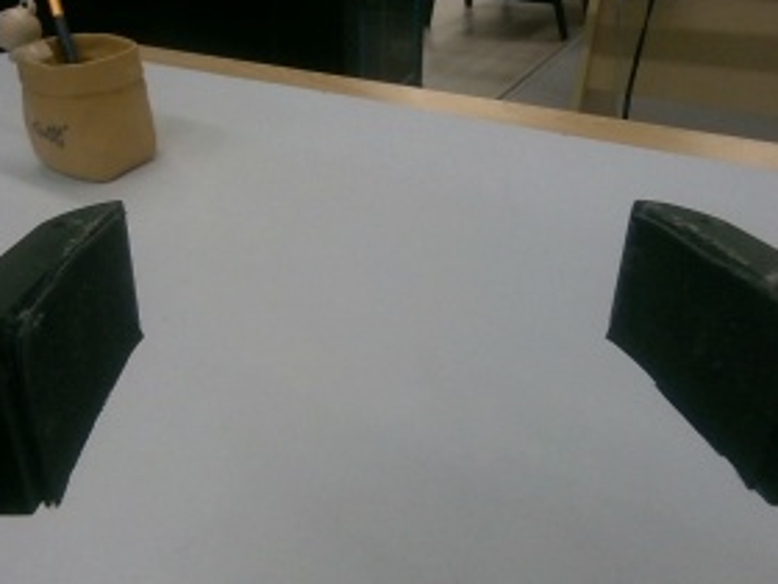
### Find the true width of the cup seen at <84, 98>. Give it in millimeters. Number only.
75

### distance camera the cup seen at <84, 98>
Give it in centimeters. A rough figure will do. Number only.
36

